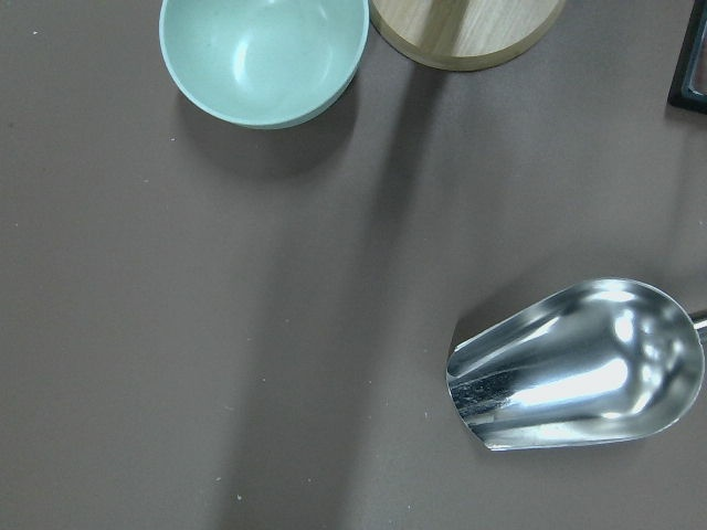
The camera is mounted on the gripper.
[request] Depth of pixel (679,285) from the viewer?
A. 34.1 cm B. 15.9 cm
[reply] A
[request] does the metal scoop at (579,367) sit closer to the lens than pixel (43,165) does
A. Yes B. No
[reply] A
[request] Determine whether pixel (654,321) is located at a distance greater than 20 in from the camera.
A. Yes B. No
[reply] B
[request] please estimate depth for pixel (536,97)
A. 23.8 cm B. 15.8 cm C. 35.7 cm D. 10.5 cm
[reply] C
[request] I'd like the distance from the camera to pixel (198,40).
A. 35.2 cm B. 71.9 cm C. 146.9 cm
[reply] A
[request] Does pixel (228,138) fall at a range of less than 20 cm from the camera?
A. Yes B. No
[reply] B
